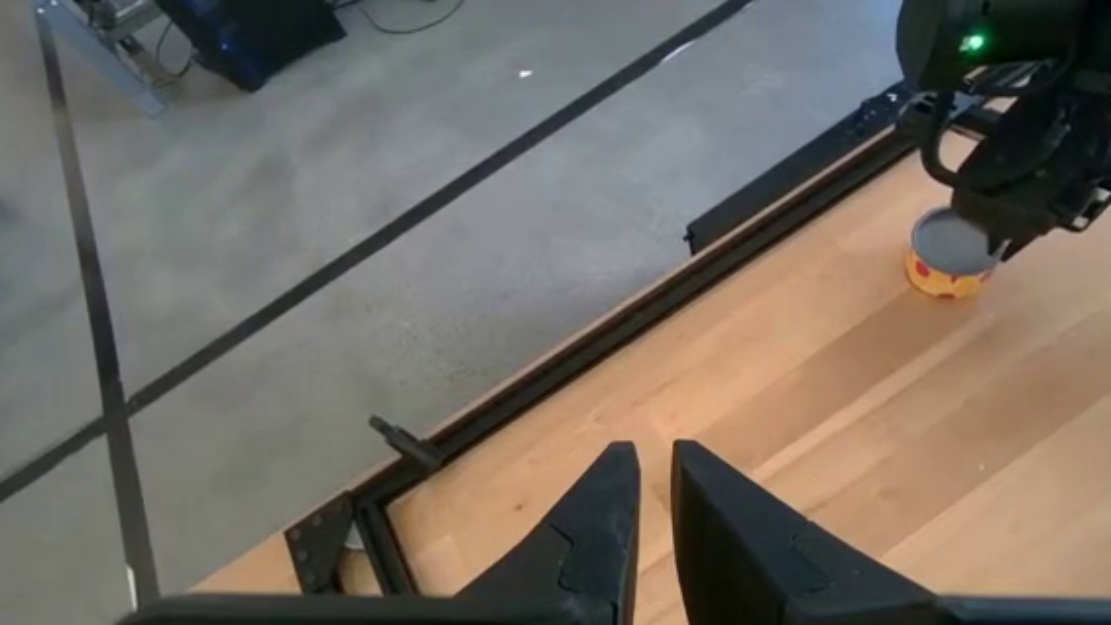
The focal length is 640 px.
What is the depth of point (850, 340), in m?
0.492
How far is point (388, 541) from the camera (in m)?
0.496
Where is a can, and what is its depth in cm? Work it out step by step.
Location: (952, 262)
Opposite edges: (913, 235), (984, 281)
Span in pixels = √((984 − 913)² + (281 − 235)²) = 85 px
Physical span ≈ 6.0 cm
Distance from the camera = focal length × physical span ÷ span in pixels = 640 × 6.0 ÷ 85 = 45.2 cm
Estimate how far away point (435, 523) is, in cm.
50.9
